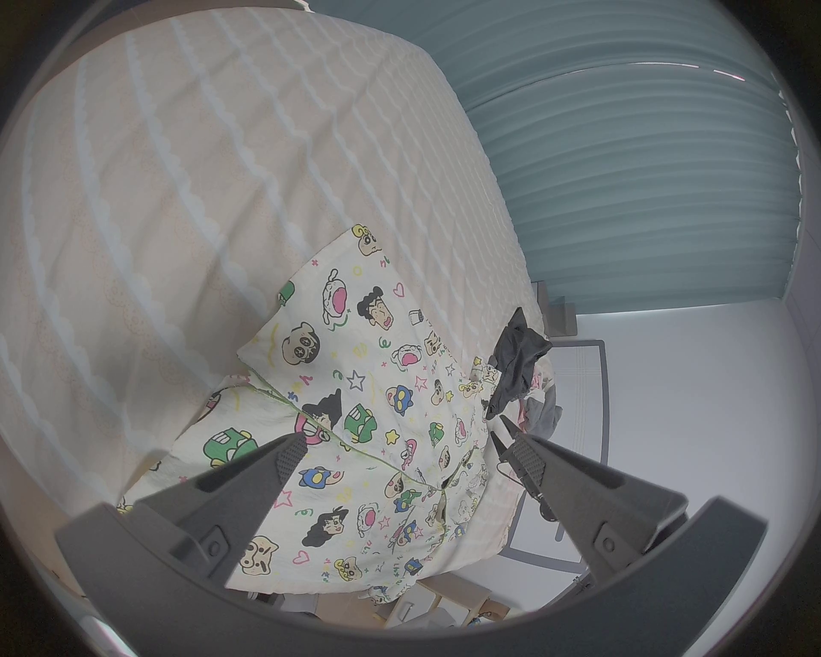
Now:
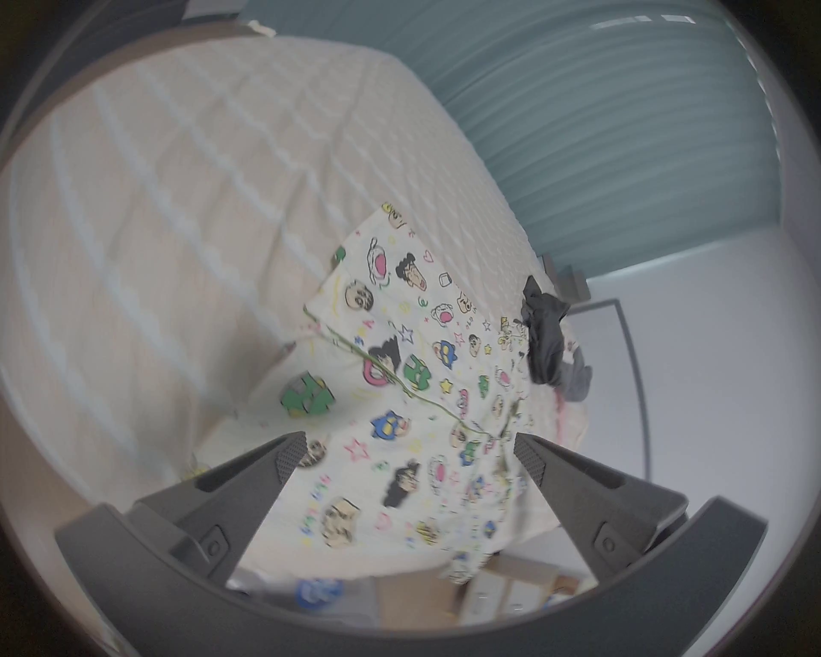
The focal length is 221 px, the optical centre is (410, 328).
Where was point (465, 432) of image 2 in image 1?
[405, 481]
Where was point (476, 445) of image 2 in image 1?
[414, 494]
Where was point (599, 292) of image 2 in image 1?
[586, 330]
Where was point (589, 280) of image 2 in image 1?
[579, 316]
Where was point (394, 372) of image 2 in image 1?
[330, 428]
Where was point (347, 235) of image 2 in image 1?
[302, 265]
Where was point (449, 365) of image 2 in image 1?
[402, 411]
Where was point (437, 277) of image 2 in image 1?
[406, 314]
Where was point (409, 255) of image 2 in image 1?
[377, 289]
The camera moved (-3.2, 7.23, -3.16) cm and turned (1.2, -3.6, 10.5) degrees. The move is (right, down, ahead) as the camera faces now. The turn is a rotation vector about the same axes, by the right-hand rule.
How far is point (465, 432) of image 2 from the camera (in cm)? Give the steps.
In image 1: (405, 481)
Lens distortion: too large to triangulate
Depth ≈ 32.7 cm
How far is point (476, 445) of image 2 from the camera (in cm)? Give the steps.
In image 1: (414, 494)
Lens distortion: too large to triangulate
Depth ≈ 34.2 cm
